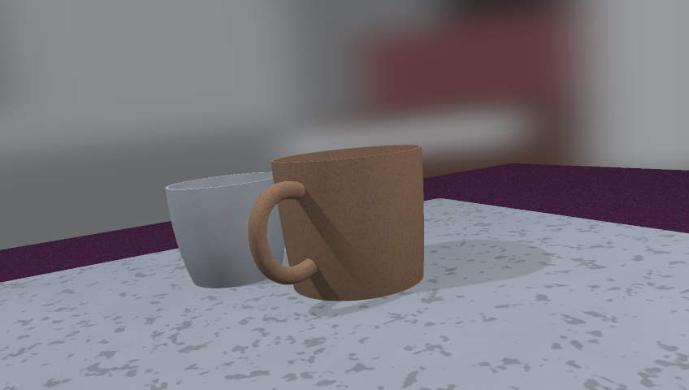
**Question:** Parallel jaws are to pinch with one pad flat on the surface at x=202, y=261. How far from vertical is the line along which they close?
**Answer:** 79°

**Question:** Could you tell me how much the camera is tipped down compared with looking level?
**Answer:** 8°

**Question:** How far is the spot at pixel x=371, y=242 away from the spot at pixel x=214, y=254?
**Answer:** 4.4 inches

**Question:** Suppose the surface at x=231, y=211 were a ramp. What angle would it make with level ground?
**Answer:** 88°

